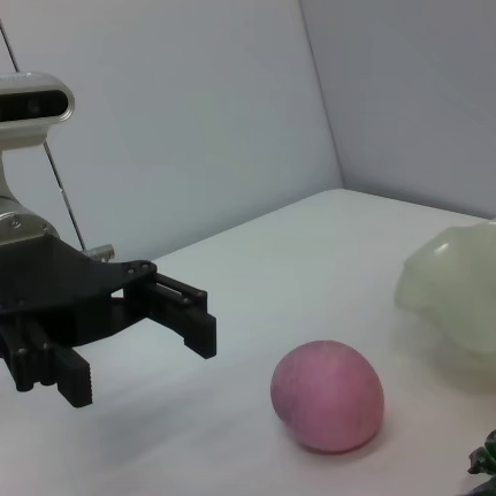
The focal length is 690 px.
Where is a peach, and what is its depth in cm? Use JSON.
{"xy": [328, 396], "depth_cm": 40.1}
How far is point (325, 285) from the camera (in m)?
0.65
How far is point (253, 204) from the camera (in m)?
0.93
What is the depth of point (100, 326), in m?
0.36
